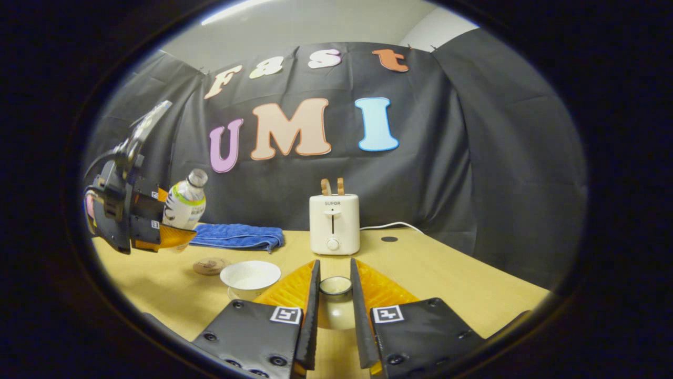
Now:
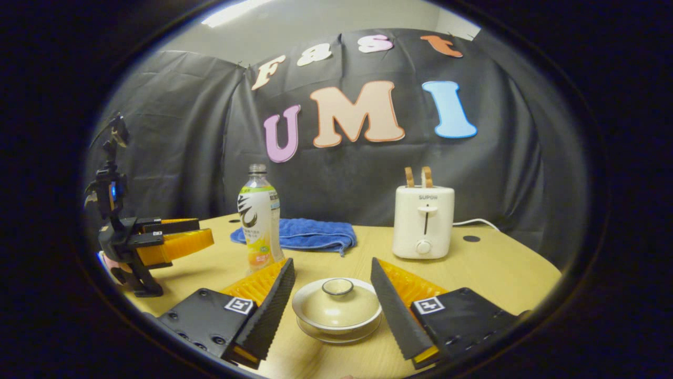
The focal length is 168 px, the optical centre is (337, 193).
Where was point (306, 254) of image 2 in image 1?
[241, 252]
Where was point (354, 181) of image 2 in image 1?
[284, 190]
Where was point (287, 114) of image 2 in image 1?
[231, 127]
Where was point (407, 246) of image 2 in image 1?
[320, 243]
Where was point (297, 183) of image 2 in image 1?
[236, 193]
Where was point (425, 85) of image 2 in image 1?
[357, 102]
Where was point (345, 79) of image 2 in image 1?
[286, 95]
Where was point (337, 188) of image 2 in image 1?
[270, 197]
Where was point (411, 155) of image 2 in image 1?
[336, 167]
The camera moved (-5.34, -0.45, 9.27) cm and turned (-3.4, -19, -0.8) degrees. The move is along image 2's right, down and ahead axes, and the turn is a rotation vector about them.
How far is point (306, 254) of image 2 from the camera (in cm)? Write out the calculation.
Match in image 1: (241, 252)
Lens distortion: too large to triangulate
Estimated depth ~ 37.3 cm
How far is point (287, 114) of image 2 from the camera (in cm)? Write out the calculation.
Match in image 1: (231, 127)
Lens distortion: too large to triangulate
Estimated depth ~ 76.0 cm
